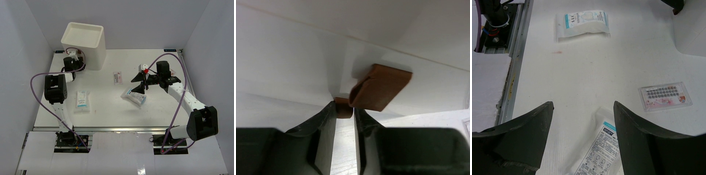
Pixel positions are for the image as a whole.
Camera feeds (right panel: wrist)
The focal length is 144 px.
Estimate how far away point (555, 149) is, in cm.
31.7
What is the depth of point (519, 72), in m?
0.41
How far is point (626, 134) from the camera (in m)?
0.10
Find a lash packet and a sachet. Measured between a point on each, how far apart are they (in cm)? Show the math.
Lash packet: at (665, 96), depth ≈ 36.6 cm
Sachet: at (600, 153), depth ≈ 27.2 cm
Offset across the image ≈ 20.4 cm
Depth offset = 36.6 - 27.2 = 9.4 cm
Straight-line distance = sqrt(offset across the image^2 + depth offset^2) = sqrt(20.4^2 + 9.4^2) = 22.5 cm
